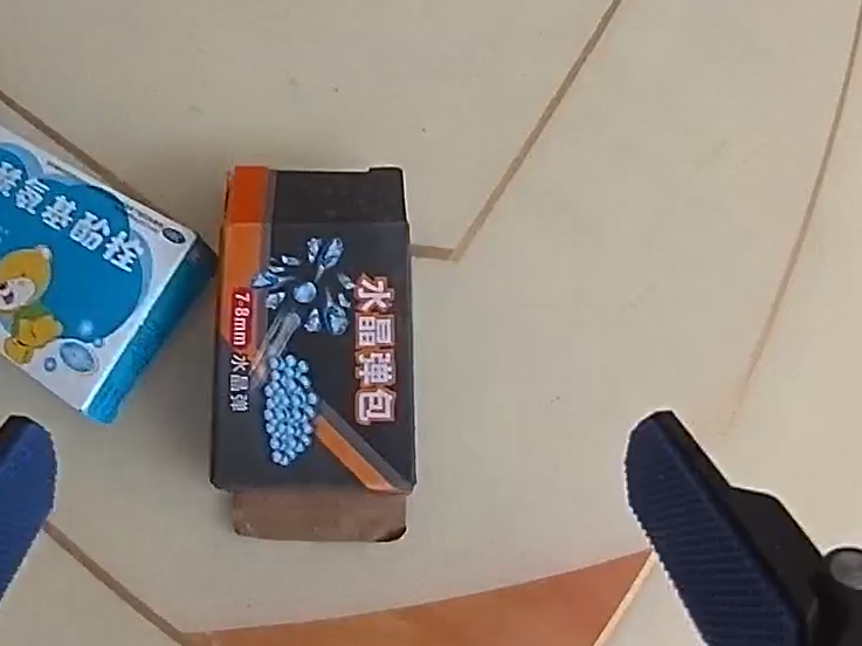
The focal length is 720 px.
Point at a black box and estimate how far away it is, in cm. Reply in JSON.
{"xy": [318, 336], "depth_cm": 18.2}
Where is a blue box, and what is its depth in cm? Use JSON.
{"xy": [36, 260], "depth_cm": 20.0}
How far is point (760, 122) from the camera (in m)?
0.23
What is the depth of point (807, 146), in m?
0.23
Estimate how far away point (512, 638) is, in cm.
17.3
